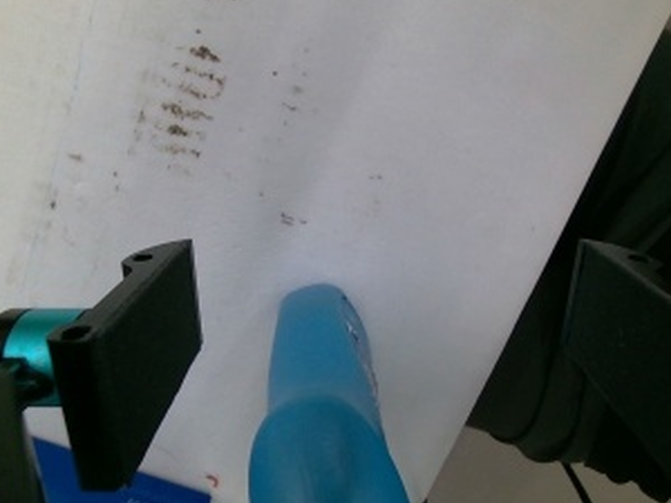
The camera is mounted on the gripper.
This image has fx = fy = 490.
Prompt: Let me know the depth of the blue bottle located at [325, 414]. Use a full sentence.
Response: The camera sees the blue bottle located at [325, 414] at a depth of 160 mm.

Prompt: the depth at the point at [490, 501]? Use a full sentence.
Response: In camera coordinates, the point at [490, 501] has a depth of 1124 mm.

Prompt: I want to know how far the point at [184, 441] is from the camera. Use a full sentence.
Response: The point at [184, 441] sits 323 mm from the camera.

Prompt: Using depth, how far is the blue bottle located at [325, 414] from the point at [520, 466]? Use a full sentence.
Response: A straight line from the blue bottle located at [325, 414] to the point at [520, 466] would be 1129 mm long.

